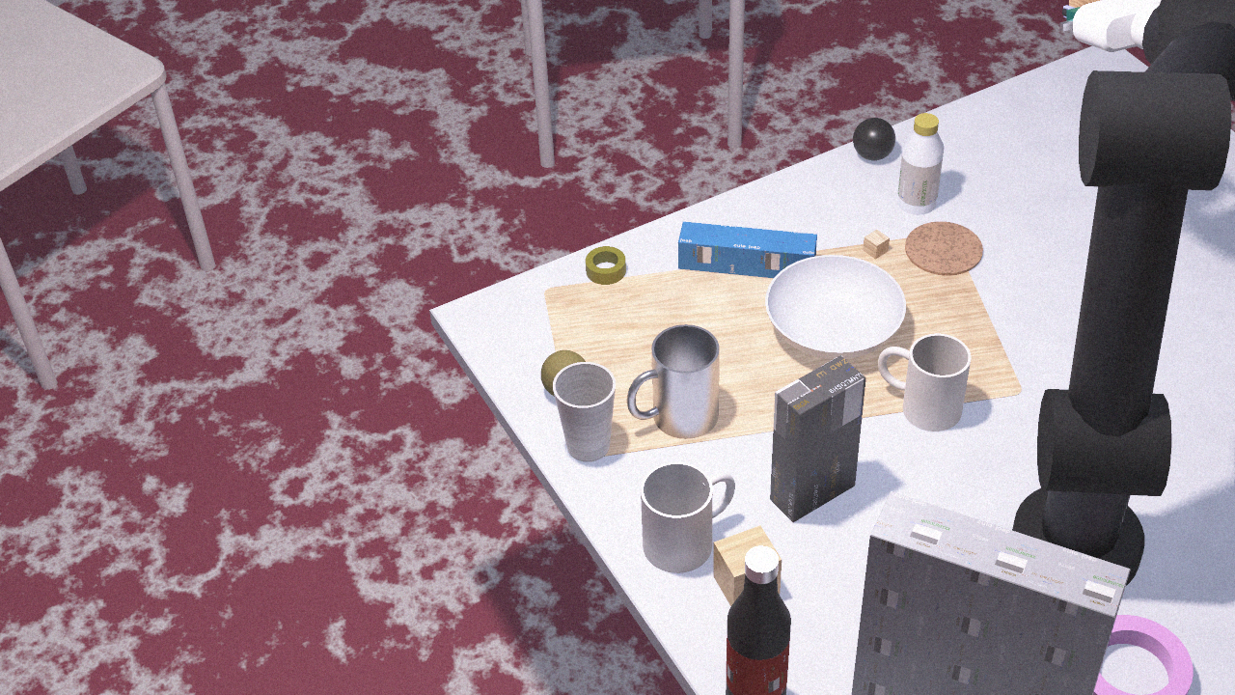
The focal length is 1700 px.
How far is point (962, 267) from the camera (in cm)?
211.7
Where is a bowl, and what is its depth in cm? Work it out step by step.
Location: (835, 306)
Opposite edges: (766, 307), (905, 307)
Span in the image = 905 - 766 = 139 px
Actual span ~ 16.5 cm
Depth = focal length * actual span / span in the image = 1700 * 16.5 / 139 = 201.8 cm
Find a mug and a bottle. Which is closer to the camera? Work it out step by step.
Mug: at (931, 380), depth ~ 187.9 cm
Bottle: at (758, 630), depth ~ 157.1 cm
Compare the depths: 157.1 < 187.9
Closer to the camera: bottle
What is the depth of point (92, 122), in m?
2.82
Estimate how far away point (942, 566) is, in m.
1.43
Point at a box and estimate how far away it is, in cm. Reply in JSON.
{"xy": [816, 437], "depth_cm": 177.2}
